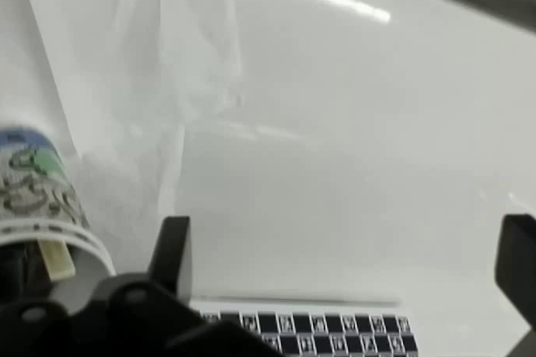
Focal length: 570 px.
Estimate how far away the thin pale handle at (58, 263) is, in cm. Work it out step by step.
Physical span ≈ 1.9 cm
Endpoints: (50, 239), (64, 280)
Span in pixels = √((64 - 50)² + (280 - 239)²) = 43 px
Depth = focal length × physical span / span in pixels = 570 × 1.9 / 43 = 25.2 cm
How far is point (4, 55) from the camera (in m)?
0.32
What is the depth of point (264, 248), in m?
0.51
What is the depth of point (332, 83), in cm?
42.3
